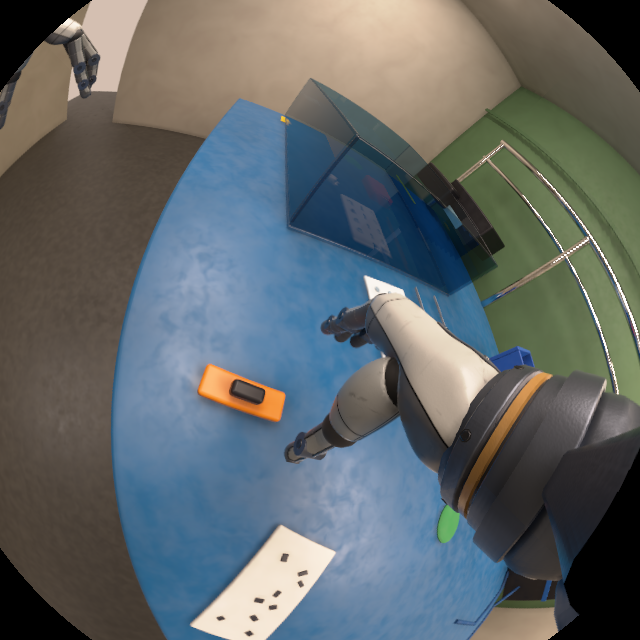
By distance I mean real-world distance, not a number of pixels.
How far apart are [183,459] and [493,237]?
1.74 m

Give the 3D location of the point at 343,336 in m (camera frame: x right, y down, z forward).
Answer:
(0.022, 0.016, 0.222)

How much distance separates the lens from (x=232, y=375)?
29.3 cm

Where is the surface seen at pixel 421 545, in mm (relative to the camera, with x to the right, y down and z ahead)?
(230, 511, 326)

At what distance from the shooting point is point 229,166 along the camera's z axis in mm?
495

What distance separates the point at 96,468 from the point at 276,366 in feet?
3.17

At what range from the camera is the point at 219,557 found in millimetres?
174

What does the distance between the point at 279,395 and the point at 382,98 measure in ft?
8.30

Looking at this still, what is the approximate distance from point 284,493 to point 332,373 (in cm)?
21.7

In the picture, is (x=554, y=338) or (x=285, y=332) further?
(x=554, y=338)

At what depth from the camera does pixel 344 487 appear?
1.047ft

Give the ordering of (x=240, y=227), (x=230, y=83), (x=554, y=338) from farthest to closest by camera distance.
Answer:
(x=230, y=83)
(x=554, y=338)
(x=240, y=227)

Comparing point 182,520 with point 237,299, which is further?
point 237,299

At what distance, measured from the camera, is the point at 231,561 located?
17.8 cm

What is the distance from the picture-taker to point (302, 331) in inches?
16.15

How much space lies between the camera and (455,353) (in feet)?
0.25

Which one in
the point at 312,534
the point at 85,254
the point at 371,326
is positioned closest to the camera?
the point at 371,326

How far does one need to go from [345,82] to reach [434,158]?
1340 mm

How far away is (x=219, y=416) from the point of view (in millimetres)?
275

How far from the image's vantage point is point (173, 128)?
1.42m

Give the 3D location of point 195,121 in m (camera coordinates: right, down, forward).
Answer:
(-1.161, -1.851, 1.436)

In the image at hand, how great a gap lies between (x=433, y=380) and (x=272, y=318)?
13.24 inches

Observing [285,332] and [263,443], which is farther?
[285,332]
